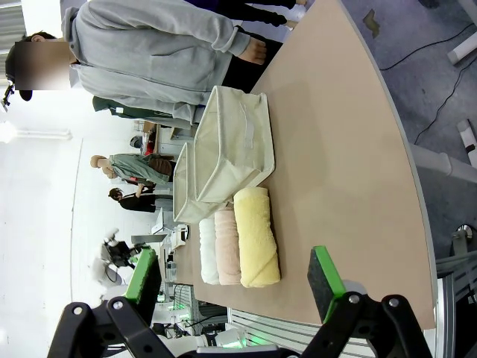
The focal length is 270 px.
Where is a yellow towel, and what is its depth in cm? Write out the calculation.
Position in the image: (256, 236)
Edge pixels: (252, 188), (261, 287)
Size in the image = √((261 - 252)² + (287 - 188)²) = 99 px
True size ≈ 21.0 cm
Distance = focal length · true size / size in the image = 270 · 21.0 / 99 = 57.3 cm
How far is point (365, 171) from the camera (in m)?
0.352
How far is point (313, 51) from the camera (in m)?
0.476
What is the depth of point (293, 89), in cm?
54.4
